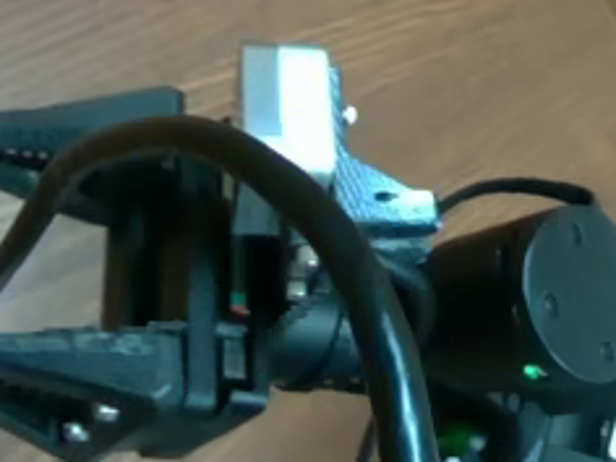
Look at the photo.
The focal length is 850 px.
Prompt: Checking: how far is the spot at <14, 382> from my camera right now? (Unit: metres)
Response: 0.247 m.

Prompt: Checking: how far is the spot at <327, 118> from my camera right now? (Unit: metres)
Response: 0.227 m.

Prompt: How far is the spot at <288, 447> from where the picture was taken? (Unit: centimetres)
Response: 60.6 cm.

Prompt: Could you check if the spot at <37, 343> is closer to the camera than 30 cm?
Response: Yes.

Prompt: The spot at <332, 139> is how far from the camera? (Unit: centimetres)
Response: 22.4 cm.

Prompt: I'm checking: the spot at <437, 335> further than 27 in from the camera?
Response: No.

